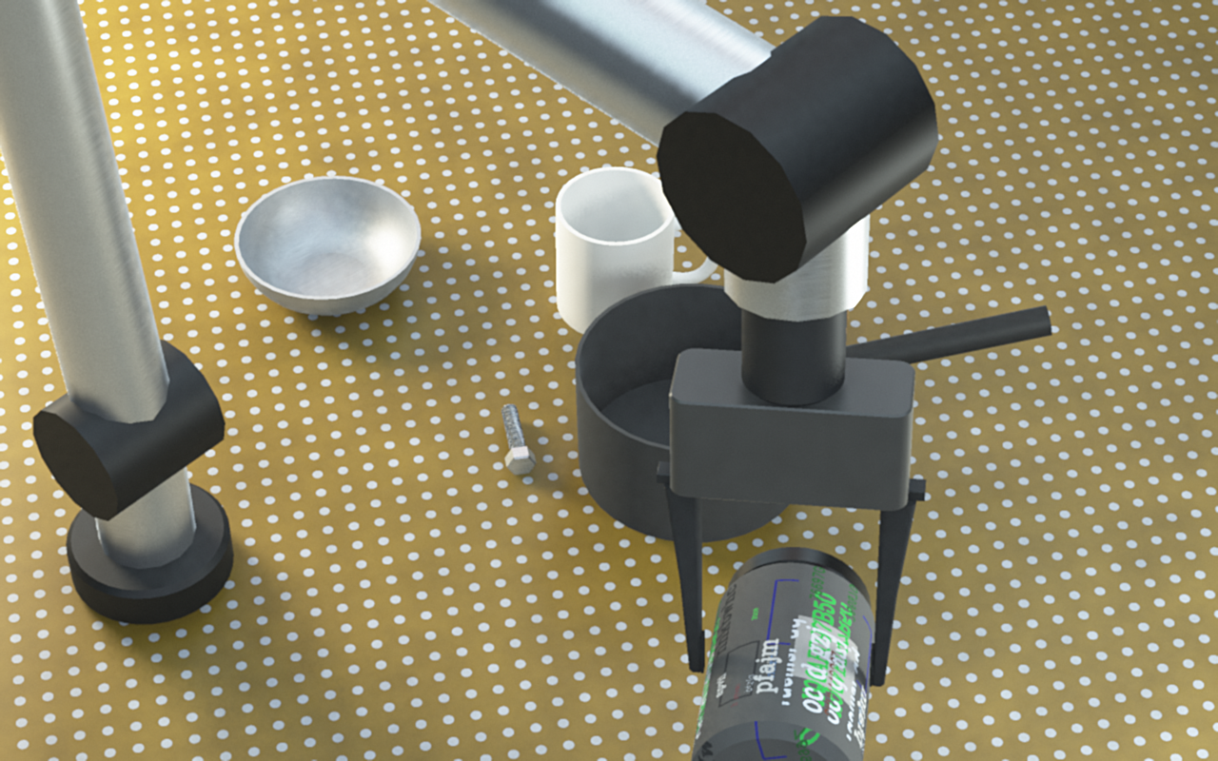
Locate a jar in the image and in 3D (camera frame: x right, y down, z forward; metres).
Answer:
(788, 662), at (0.089, 0.139, 1.300)

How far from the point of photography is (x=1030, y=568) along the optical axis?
6.038ft

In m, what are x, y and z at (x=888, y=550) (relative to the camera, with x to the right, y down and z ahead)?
(0.135, 0.082, 1.273)

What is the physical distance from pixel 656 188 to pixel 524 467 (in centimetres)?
24.7

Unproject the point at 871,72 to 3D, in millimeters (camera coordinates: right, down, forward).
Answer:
(114, -134, 1143)

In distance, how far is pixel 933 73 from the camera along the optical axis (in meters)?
2.24

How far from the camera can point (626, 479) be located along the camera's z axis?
183.1 cm

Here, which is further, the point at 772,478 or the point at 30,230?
the point at 30,230

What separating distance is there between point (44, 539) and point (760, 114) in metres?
0.90

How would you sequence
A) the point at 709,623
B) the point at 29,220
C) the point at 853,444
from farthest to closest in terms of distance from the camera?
the point at 709,623, the point at 29,220, the point at 853,444

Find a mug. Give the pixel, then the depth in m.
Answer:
[609, 264], 1.948 m

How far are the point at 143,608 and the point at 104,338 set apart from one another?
0.23 m

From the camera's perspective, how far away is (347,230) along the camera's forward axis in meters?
2.07

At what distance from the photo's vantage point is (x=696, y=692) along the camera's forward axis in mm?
1760

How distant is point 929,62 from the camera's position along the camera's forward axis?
2.25 metres

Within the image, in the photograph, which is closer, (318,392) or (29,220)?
(29,220)

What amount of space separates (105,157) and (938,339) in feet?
1.99

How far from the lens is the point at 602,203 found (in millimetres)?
2016

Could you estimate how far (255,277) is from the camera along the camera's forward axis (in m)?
1.98
